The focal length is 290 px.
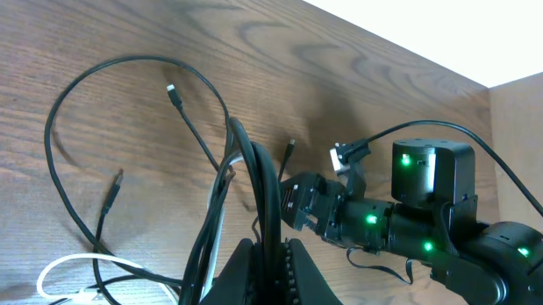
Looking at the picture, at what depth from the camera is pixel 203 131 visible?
1.288 feet

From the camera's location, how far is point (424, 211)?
0.276 meters

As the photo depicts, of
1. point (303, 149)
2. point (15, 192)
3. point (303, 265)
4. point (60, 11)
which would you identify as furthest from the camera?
point (303, 149)

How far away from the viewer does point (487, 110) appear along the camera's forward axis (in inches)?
32.33

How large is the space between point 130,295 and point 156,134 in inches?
7.58

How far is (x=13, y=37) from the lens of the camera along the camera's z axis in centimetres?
30.2

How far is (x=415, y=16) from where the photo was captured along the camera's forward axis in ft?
1.811

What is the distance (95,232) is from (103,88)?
16.7 centimetres

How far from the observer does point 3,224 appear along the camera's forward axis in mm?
279

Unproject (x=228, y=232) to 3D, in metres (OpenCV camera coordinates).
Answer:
(-0.059, 0.111, 0.392)

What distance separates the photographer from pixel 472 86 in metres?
0.795

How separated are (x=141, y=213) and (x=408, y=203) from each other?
0.976 feet

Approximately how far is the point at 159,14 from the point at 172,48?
48 millimetres

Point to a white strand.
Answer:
(96, 256)

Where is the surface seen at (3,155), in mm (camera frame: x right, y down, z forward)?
(-271, 3, 286)

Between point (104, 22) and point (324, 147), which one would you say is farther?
point (324, 147)

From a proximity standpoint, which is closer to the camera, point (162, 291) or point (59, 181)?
point (59, 181)

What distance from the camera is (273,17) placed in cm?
47.6
